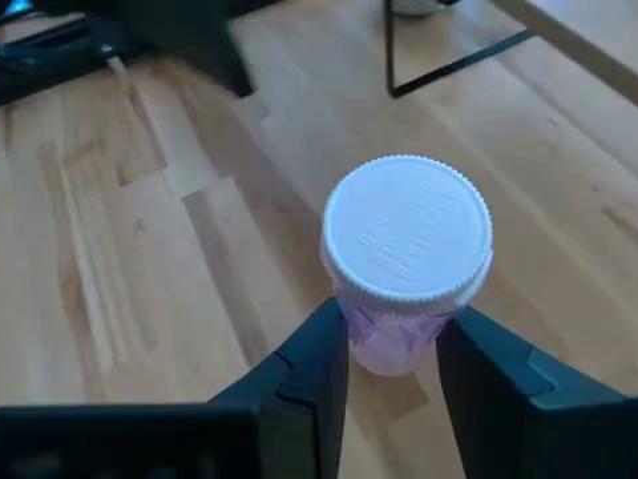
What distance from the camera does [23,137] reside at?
1.400 ft

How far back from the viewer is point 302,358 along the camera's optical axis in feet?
0.237

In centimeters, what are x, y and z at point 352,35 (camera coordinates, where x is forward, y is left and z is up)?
(43.9, -3.5, 20.9)

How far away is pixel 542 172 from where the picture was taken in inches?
12.43

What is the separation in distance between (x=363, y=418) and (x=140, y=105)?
0.354 m

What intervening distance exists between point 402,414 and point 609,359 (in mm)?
127

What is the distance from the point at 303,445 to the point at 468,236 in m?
0.038

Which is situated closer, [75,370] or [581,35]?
[581,35]

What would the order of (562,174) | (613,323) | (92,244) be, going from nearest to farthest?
(613,323) < (562,174) < (92,244)

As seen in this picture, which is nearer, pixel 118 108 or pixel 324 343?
pixel 324 343

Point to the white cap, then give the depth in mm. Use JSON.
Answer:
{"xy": [408, 229], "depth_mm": 67}

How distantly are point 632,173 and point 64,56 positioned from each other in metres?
0.531

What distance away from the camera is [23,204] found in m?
0.379

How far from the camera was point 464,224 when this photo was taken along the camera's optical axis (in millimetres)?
66

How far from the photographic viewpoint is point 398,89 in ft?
1.261

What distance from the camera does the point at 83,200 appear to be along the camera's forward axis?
1.221 feet

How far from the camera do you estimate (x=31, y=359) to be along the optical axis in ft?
0.986

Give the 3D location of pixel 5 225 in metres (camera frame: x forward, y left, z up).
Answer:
(0.369, 0.253, 0.011)
